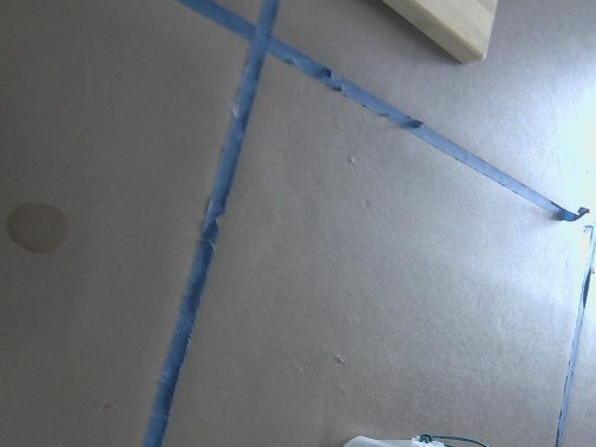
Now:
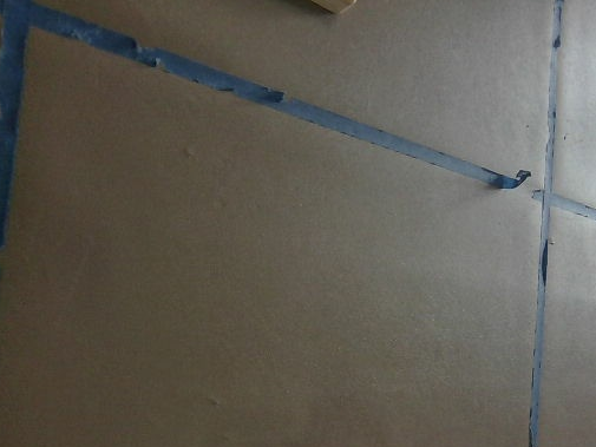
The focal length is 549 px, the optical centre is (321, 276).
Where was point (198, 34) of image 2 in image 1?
[369, 68]
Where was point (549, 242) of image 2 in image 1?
[591, 271]
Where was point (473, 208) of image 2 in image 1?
[540, 234]
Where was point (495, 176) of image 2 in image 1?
[558, 209]
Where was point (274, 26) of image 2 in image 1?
[420, 67]
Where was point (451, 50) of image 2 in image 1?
[540, 100]
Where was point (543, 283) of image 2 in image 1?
[583, 305]
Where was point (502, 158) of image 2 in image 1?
[565, 195]
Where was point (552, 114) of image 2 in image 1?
out of view
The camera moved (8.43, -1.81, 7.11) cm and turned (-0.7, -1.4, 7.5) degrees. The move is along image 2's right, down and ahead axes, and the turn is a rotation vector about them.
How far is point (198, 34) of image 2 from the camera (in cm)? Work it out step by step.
Same point in image 1: (369, 68)
Lens distortion: small
Without the rotation = (369, 68) rotated by (0.7, 1.4, -7.5) degrees = (355, 55)
Parallax in x = 355 - 198 = 157 px
Pixels from centre = 355 - 321 = 34 px
Depth = (focal length * move right - pixels from centre * move ahead) / parallax = (549 * 8.43 - 34 * 7.11) / 157 = (4628.07 - 241.74) / 157 = 4386.33 / 157 = 27.9 cm
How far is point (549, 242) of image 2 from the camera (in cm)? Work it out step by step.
Same point in image 1: (591, 271)
Lens distortion: small
Without the rotation = (591, 271) rotated by (0.7, 1.4, -7.5) degrees = (605, 228)
Parallax in x = 605 - 549 = 56 px
Pixels from centre = 605 - 321 = 284 px
Depth = (focal length * move right - pixels from centre * move ahead) / parallax = (549 * 8.43 - 284 * 7.11) / 56 = (4628.07 - 2019.24) / 56 = 2608.83 / 56 = 46.6 cm
